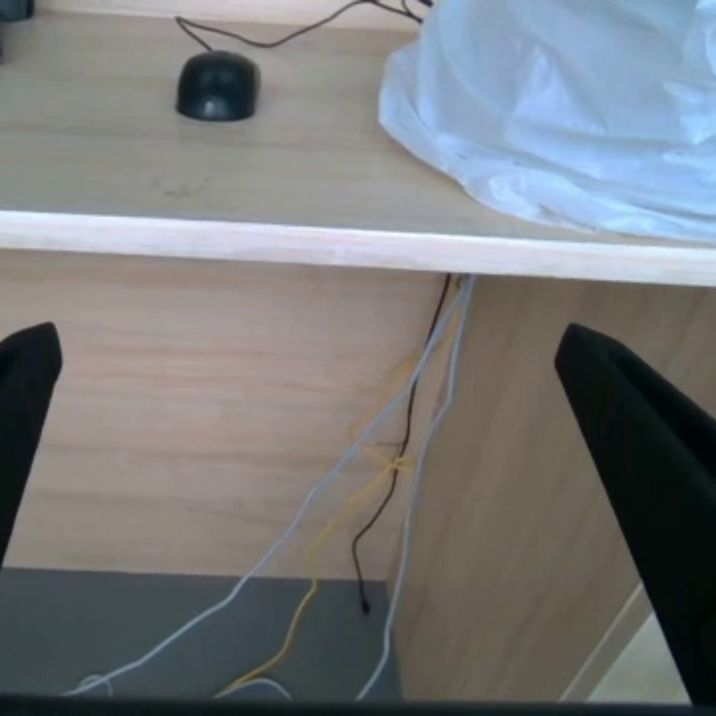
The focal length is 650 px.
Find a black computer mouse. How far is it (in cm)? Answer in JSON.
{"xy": [219, 72], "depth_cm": 41.1}
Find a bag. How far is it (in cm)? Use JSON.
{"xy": [671, 118], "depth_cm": 25.9}
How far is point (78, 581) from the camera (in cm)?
119.9
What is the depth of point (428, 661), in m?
0.954
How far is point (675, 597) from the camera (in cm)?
9.6
